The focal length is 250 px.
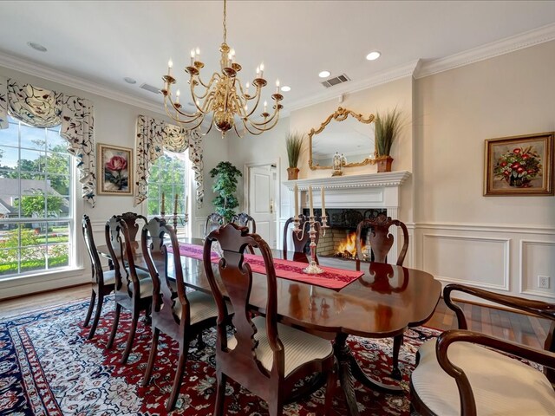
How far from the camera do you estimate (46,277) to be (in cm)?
347

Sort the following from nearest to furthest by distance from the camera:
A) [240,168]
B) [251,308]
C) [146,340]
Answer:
[251,308] < [146,340] < [240,168]

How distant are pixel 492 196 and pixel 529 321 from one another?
134 cm

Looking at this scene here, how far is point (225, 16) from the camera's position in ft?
7.90

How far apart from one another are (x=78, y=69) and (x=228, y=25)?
2.35 metres

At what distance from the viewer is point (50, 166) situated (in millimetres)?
3572

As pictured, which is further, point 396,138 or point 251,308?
point 396,138

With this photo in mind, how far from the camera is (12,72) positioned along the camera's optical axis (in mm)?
3197

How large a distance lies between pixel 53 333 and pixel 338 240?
11.9 ft

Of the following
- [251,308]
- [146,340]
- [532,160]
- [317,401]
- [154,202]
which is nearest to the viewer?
[251,308]

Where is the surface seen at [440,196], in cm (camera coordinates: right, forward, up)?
(208, 325, 15)

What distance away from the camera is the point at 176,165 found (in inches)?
198

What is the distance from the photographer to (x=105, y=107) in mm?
3963

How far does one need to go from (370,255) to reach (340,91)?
2.54 metres

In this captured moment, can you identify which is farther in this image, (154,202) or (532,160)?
(154,202)

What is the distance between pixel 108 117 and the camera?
13.1 ft

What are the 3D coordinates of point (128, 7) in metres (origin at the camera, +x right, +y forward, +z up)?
(-1.36, 2.31, 1.83)

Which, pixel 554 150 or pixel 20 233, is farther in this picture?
pixel 20 233

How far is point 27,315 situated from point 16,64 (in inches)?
120

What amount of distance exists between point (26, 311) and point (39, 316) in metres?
0.32

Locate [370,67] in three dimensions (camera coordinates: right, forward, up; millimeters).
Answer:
(1226, 3332, 1853)

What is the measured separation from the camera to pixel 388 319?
100 centimetres

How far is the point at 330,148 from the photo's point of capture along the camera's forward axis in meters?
3.99
